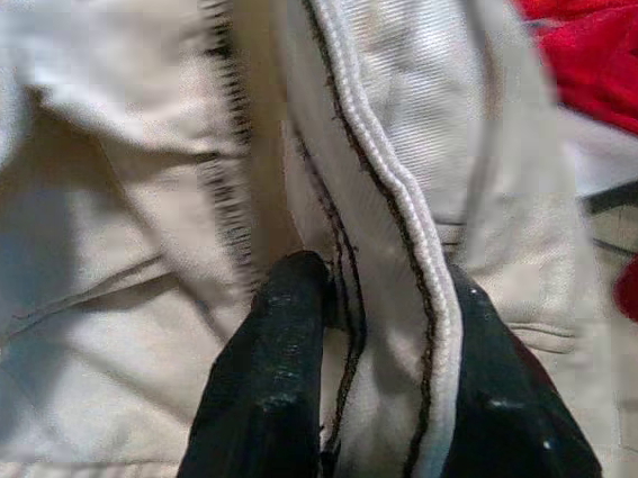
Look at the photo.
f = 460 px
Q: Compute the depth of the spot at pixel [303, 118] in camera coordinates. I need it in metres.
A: That's 0.084 metres.
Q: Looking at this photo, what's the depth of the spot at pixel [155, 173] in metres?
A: It's roughly 0.108 metres from the lens.
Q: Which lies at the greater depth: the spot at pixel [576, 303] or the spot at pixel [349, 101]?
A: The spot at pixel [576, 303], it's more distant.
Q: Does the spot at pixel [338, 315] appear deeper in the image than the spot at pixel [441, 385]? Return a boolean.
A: true
